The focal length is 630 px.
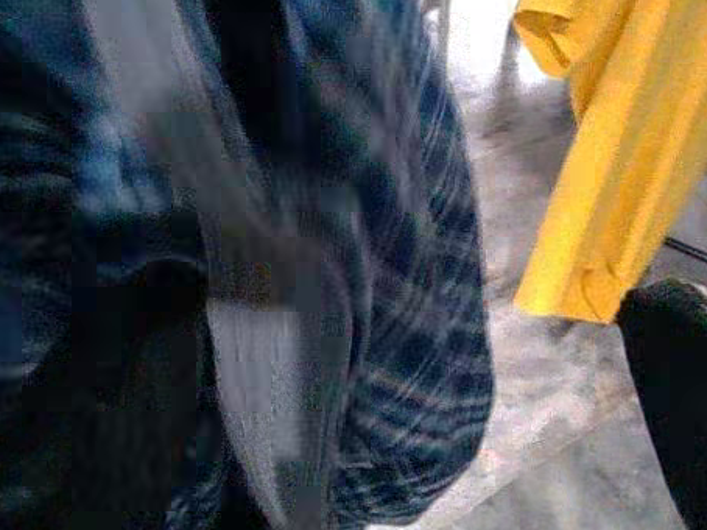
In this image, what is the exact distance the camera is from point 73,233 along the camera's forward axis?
0.315 feet

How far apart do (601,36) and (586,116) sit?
8.9 centimetres

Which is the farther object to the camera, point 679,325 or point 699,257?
point 699,257

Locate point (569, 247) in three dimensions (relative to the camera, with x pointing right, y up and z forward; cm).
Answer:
(24.9, 2.1, 71.5)

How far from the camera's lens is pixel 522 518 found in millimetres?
779

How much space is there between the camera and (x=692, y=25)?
0.580 meters

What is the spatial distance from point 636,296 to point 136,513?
0.076 meters

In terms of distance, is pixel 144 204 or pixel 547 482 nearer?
pixel 144 204

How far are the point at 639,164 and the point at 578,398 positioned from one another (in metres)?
0.374

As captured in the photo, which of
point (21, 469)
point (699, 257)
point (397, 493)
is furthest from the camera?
point (699, 257)

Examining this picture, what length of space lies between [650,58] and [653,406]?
594 mm

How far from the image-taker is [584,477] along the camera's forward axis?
813 millimetres

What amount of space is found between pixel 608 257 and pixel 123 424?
76.6 centimetres

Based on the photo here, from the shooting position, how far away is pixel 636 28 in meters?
0.575

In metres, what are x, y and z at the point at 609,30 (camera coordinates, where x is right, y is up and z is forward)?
(0.235, 0.215, 0.569)

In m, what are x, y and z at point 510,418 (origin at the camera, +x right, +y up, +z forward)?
(0.219, -0.214, 0.866)

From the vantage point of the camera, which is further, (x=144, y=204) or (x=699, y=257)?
(x=699, y=257)

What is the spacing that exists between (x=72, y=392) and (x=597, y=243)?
2.433 ft

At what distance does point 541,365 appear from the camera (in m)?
0.920

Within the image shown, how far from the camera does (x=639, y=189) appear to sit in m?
0.688

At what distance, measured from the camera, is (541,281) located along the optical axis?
0.751 metres

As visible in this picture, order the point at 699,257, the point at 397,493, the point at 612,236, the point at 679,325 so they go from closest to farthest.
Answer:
the point at 679,325
the point at 397,493
the point at 612,236
the point at 699,257

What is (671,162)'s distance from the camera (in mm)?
661
